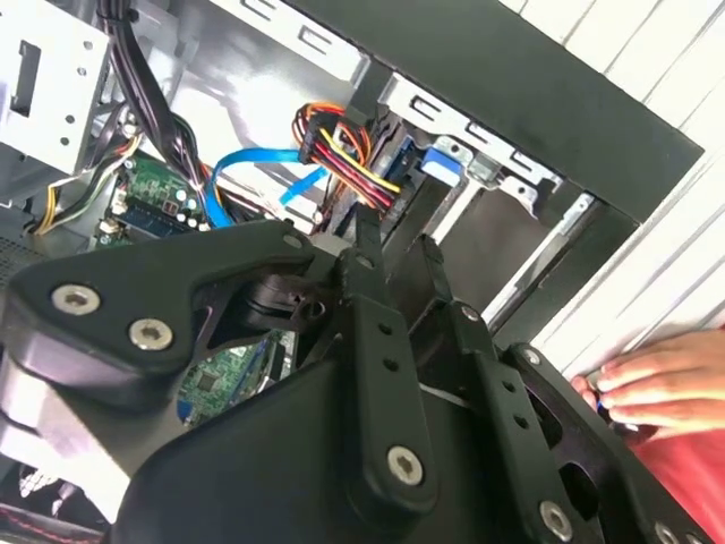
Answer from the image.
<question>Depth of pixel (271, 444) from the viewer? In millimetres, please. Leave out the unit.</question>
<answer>66</answer>
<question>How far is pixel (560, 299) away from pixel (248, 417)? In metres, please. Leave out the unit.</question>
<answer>0.175</answer>
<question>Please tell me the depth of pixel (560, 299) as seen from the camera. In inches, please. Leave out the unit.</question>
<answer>8.1</answer>
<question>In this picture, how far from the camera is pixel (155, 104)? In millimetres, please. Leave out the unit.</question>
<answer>215</answer>
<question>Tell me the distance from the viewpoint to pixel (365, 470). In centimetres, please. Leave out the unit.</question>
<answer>6.1</answer>
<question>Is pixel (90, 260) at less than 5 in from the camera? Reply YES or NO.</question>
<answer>YES.</answer>
